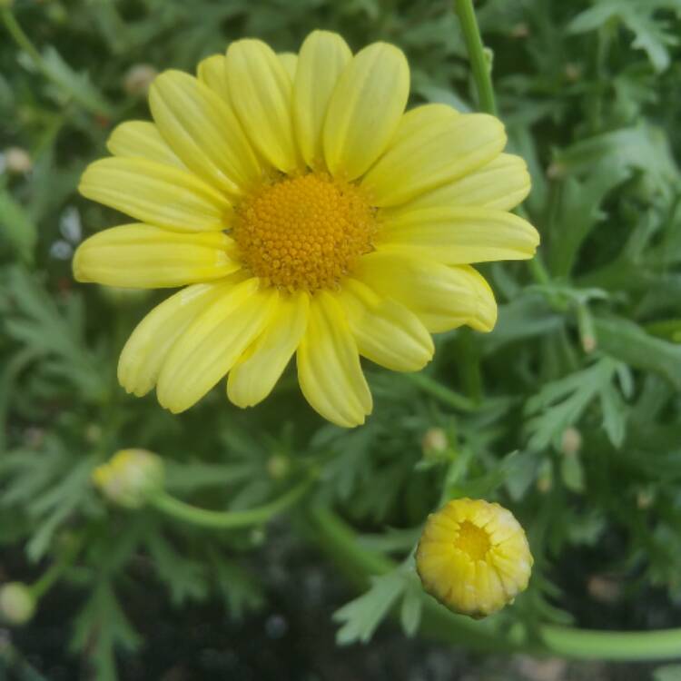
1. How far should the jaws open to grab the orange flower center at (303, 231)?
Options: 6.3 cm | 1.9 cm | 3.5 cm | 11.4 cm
1.9 cm
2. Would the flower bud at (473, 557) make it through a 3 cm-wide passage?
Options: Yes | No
Yes
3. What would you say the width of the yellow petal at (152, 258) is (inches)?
0.3 in
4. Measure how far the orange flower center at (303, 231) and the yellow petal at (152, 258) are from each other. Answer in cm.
2.0 cm
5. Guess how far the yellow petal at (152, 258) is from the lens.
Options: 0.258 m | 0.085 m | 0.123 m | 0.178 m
0.178 m
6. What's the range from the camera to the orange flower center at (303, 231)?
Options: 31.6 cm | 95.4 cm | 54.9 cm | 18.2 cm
18.2 cm
